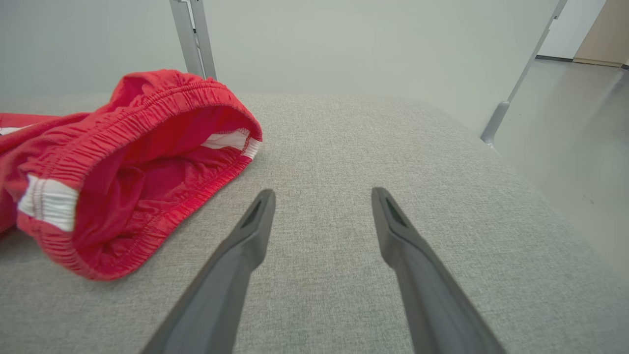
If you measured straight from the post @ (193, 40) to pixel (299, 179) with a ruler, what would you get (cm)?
60.5 cm.
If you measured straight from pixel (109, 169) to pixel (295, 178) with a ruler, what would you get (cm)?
14.3 cm.
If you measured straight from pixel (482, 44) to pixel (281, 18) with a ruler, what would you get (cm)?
58.0 cm.
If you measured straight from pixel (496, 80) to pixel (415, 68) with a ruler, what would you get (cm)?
28.6 cm.
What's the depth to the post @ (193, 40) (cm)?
62.2 cm.
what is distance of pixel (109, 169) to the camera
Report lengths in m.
0.152 m.
